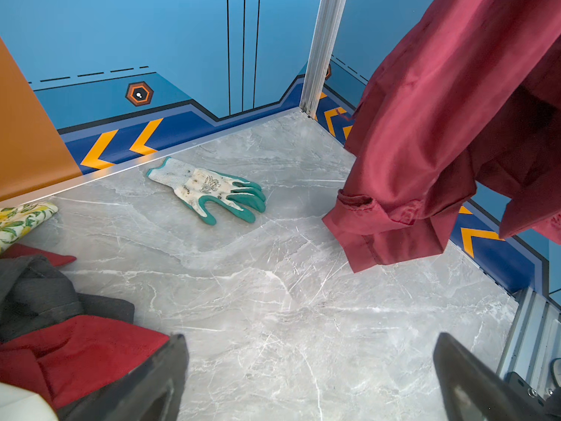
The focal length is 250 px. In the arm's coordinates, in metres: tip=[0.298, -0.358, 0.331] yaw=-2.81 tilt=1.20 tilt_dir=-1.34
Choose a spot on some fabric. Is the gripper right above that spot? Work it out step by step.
Fabric: at (67, 359)
Going straight down, the gripper lands at: (251, 414)
Gap right in the picture ≈ -0.212 m
Gap up in the picture ≈ 0.044 m
Picture right, in the arm's axes = (cos(yaw), sin(yaw)) = (cos(-2.81), sin(-2.81)) = (-0.946, -0.326)
Picture up, in the arm's axes = (-sin(yaw), cos(yaw)) = (0.326, -0.946)
Move = gap right · picture right + gap up · picture up = -0.212 · (-0.946, -0.326) + 0.044 · (0.326, -0.946) = (0.215, 0.027) m
Target = tip + move = (0.298, -0.358) + (0.215, 0.027) = (0.513, -0.331) m
Distance to move = √(0.215² + 0.027²) = 0.217 m
Lined up (within 0.02 m)? 0.217 ≥ 0.02, so no
